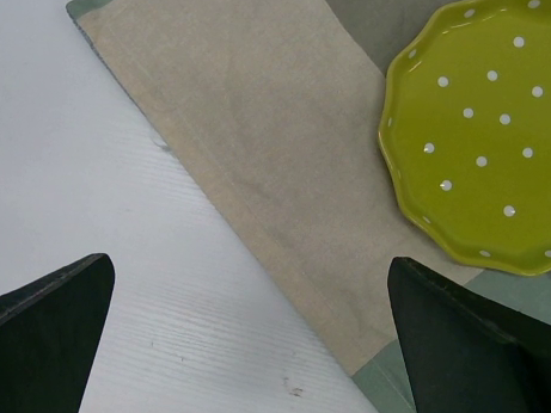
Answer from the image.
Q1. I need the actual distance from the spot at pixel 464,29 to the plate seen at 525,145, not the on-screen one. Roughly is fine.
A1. roughly 4 inches

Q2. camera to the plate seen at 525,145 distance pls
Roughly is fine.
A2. roughly 13 inches

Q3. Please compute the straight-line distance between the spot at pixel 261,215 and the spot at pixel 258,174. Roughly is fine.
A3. roughly 1 inch

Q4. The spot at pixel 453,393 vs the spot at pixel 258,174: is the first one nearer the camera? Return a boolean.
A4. true

